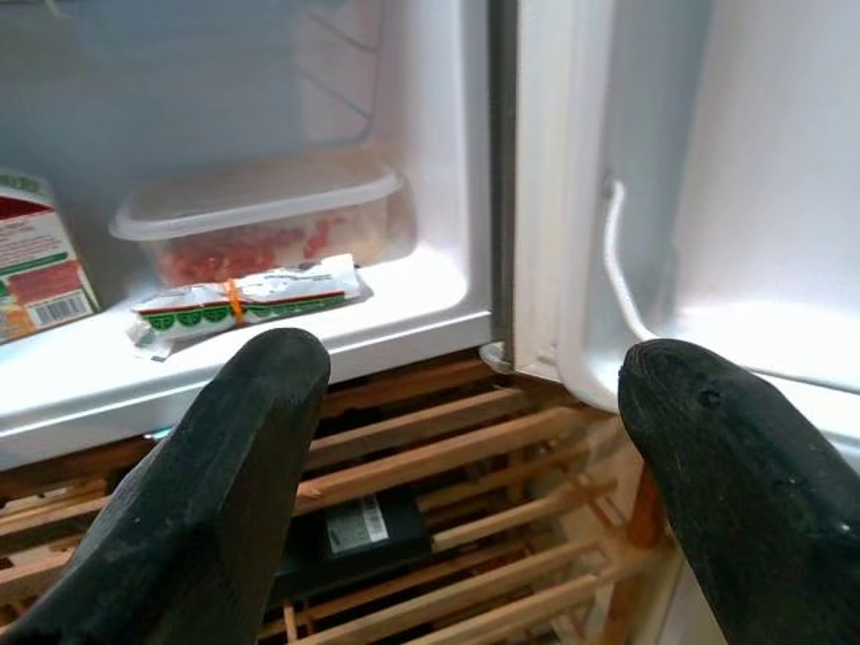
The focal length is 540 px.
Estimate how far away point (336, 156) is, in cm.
42.5
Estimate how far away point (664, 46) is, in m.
0.182
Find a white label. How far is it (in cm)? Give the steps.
Location: (356, 523)
Edges: (328, 531), (383, 516)
Size in the image = √((383 - 328)² + (531 - 516)²) = 57 px
Real size ≈ 4.3 cm
Distance = focal length · real size / size in the image = 540 · 4.3 / 57 = 40.7 cm
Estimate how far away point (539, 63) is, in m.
0.206
